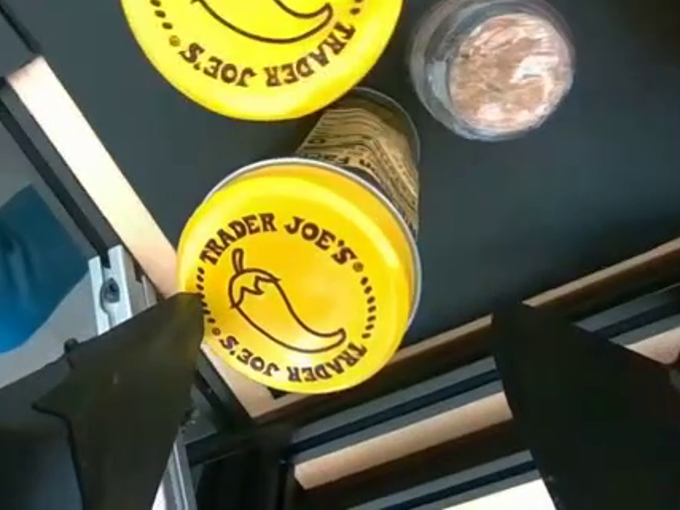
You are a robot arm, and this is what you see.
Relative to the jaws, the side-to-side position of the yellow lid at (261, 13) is 2cm left.
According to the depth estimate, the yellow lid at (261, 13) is 9cm from the camera.
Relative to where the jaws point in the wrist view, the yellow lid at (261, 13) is 6cm up.
